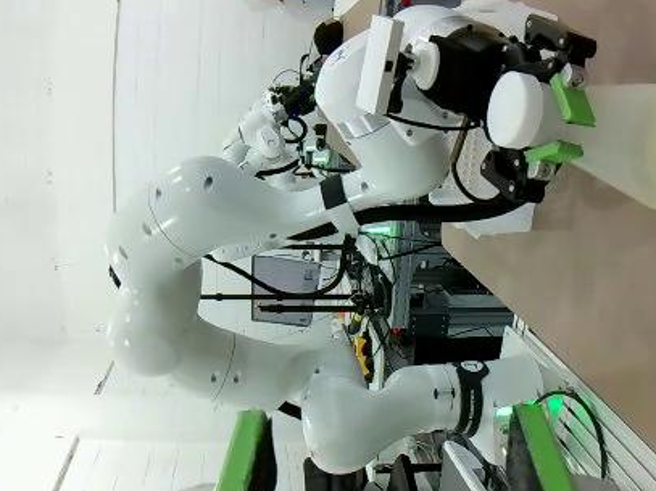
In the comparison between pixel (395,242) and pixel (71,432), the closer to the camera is pixel (395,242).
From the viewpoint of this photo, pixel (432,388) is 0.9 m away.
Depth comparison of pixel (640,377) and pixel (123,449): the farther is pixel (123,449).
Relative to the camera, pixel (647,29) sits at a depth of 0.5 m.
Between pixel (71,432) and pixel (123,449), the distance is 0.4 m.
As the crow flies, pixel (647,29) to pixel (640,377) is 0.3 m.
